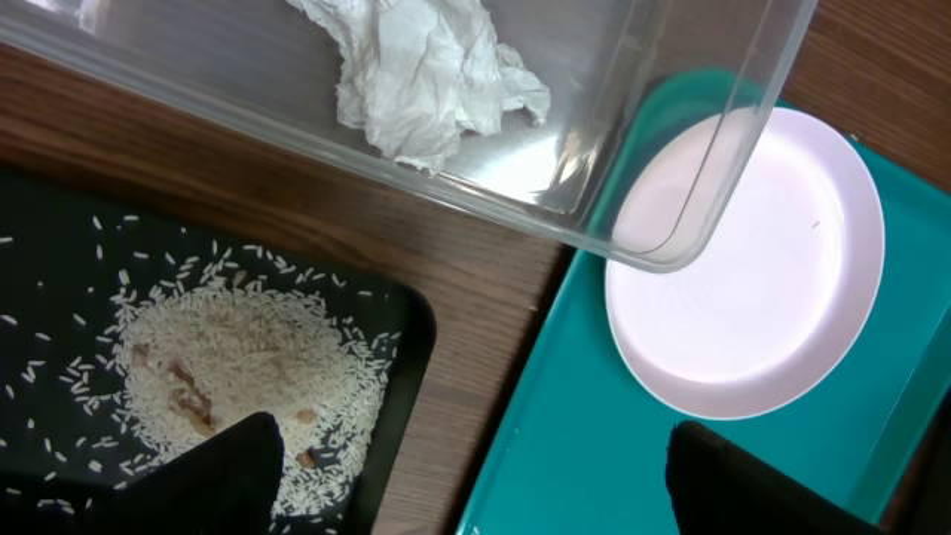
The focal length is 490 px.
1. Relative to my gripper, is the white napkin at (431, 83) on the left or the right?
left
2. From the jaws, how far left or right is the black tray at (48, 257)? Use cm. Digits only. Use signs: + is left.
20.2
3. How far away along the pointing direction is the white napkin from the gripper fingertips? Use cm. Digits only.
15.5
4. Homework: in the wrist camera image, how far above or below the gripper axis is the white napkin? Use cm. Digits only. Positive means down.
-5.2
